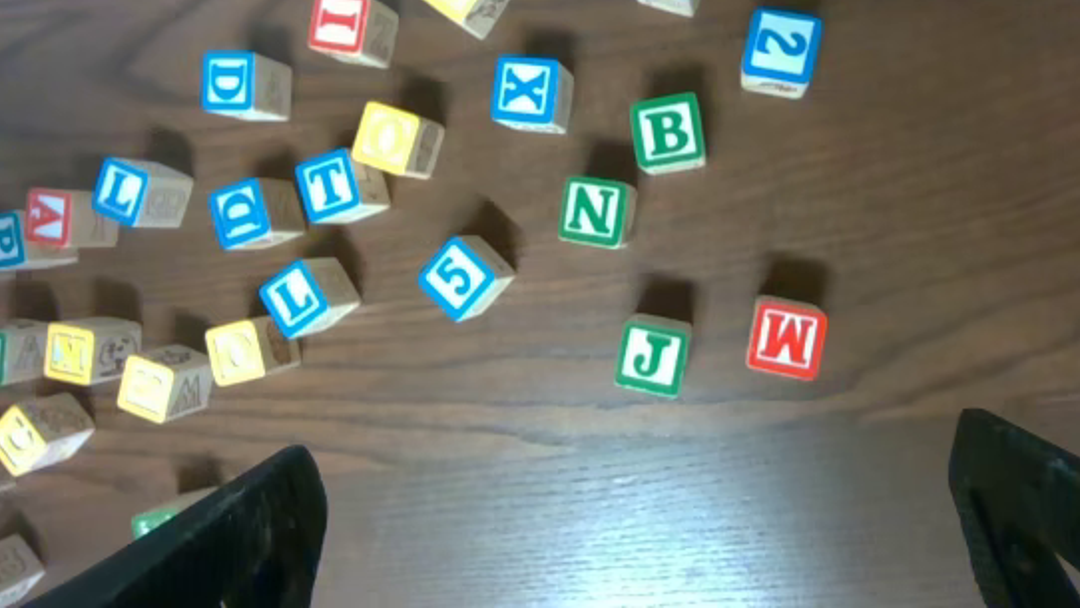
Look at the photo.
- the green picture cube @ (664, 118) physical width: 2.9 cm.
- distance from camera to the blue-faced cube @ (784, 40): 28.0 cm.
